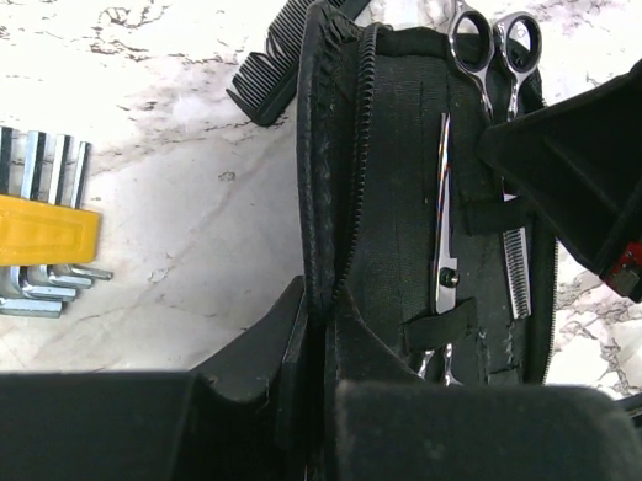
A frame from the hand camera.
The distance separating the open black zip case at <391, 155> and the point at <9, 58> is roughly 13.3 centimetres.
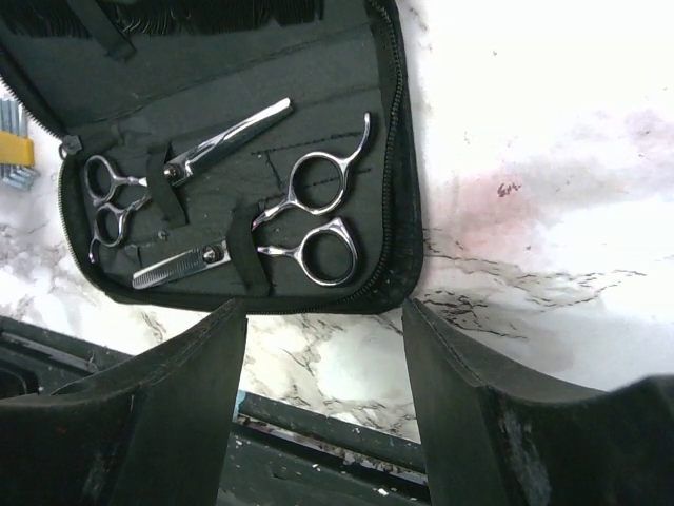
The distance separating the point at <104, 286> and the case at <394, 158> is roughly 19.6 centimetres.
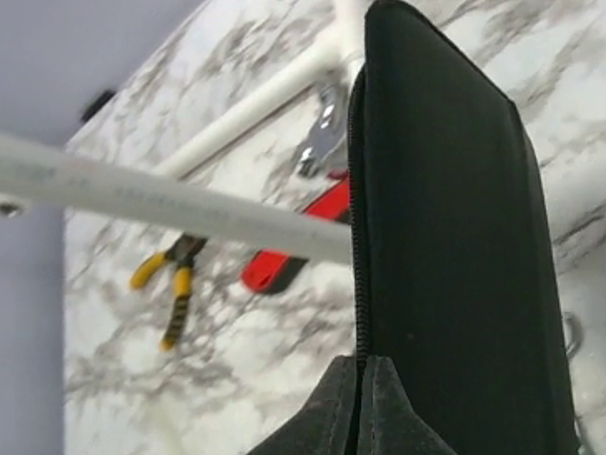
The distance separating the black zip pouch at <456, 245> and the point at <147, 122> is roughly 66.6 centimetres.
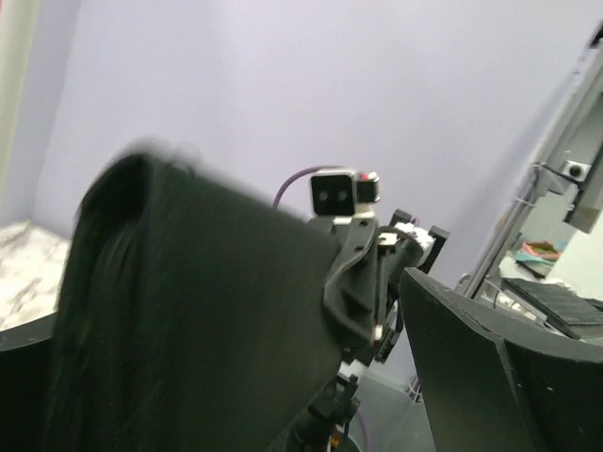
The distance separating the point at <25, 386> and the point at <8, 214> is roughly 102.9 centimetres.
